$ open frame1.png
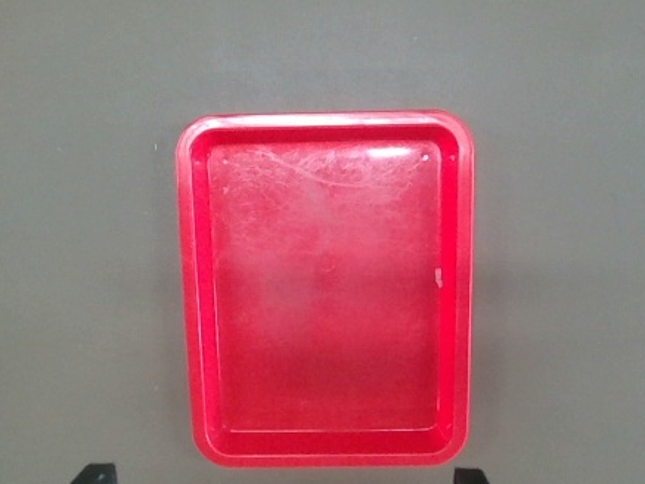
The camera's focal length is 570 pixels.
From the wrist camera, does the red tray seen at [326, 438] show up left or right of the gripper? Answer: right
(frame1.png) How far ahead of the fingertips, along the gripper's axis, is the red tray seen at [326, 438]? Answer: 39.0 cm
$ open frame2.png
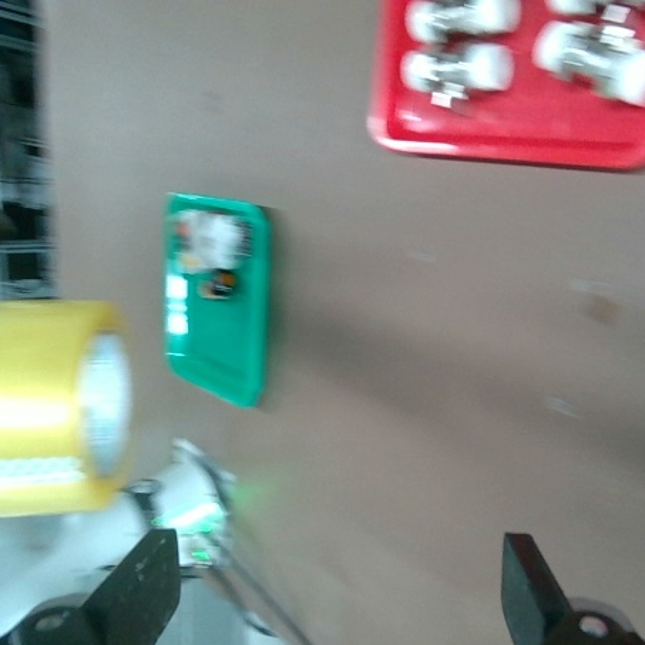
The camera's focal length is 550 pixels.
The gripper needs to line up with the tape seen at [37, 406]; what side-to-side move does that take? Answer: left 17.5 cm
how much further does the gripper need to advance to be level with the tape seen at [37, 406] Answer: 13.7 cm
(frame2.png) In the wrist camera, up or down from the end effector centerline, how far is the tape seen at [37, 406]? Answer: up 1.0 cm
